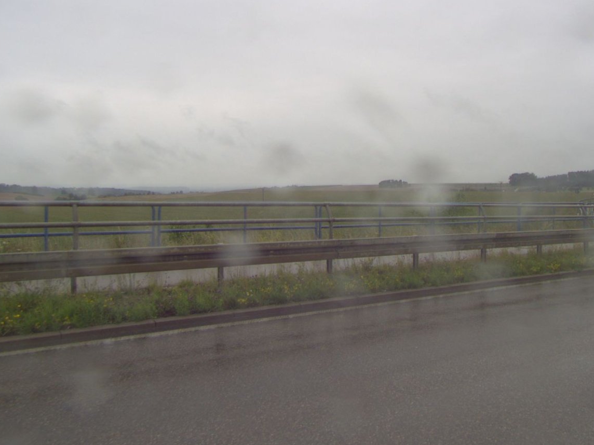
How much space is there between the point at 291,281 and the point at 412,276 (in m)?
2.16

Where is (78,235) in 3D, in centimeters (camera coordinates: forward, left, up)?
(998, 431, -25)

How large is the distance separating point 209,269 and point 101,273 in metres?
1.64

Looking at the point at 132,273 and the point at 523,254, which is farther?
the point at 523,254

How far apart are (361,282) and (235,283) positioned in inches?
77.6

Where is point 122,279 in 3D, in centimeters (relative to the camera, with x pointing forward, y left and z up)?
(703, 241, -75)

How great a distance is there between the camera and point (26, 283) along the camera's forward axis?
637 centimetres

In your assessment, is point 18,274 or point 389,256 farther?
point 389,256

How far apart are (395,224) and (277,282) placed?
27.2 feet

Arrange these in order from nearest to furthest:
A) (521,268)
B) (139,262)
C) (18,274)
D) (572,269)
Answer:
1. (18,274)
2. (139,262)
3. (521,268)
4. (572,269)

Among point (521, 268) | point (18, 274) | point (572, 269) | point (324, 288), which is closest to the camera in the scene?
point (18, 274)

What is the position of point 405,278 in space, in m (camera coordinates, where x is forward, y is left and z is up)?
(8.42, -1.75, -0.87)

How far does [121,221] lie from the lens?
21.5 ft

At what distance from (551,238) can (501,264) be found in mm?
2326

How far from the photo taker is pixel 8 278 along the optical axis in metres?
5.71

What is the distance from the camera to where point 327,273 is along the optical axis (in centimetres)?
824

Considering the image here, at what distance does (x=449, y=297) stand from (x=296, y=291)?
3.25 m

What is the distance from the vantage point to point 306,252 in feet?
25.7

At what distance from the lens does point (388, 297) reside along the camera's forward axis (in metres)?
7.92

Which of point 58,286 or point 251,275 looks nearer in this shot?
point 58,286

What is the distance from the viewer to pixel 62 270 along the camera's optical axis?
19.3 ft

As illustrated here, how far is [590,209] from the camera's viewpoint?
19.9 metres

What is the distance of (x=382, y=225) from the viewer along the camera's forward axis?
14948 millimetres
